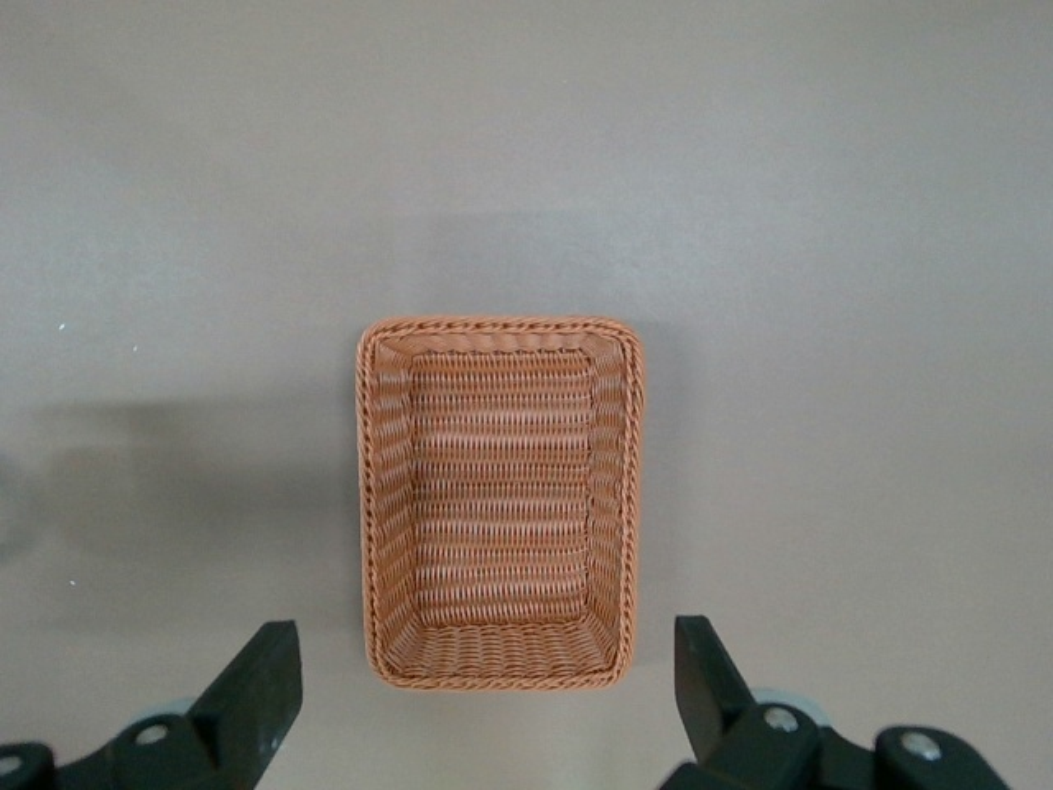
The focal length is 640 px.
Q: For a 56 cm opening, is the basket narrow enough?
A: Yes
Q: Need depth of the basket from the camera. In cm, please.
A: About 60.3 cm
